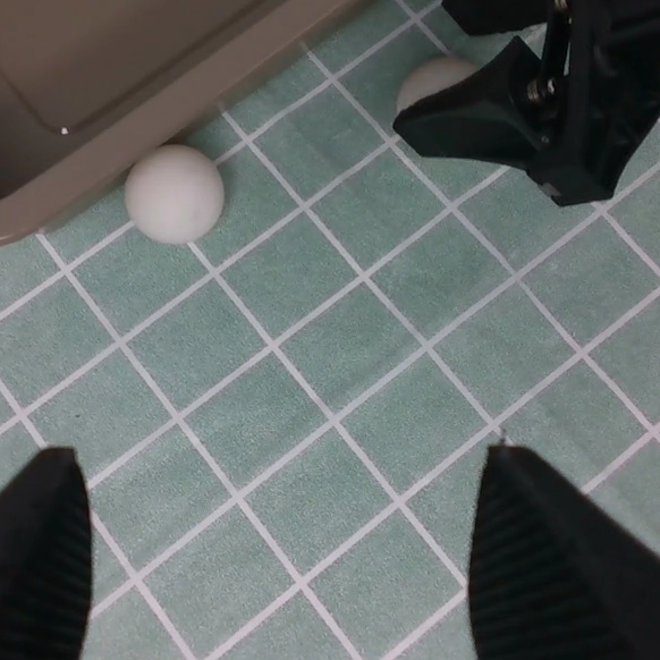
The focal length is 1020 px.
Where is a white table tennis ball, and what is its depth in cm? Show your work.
Position in the image: (426, 74)
Edges: (397, 96), (466, 61)
Span in the image = sqrt((466 - 397)^2 + (96 - 61)^2) = 77 px
Real span: about 3.2 cm
Depth = focal length * real span / span in the image = 1020 * 3.2 / 77 = 42.4 cm
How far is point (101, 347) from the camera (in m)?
0.414
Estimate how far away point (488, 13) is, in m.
0.401
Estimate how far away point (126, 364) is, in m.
0.412
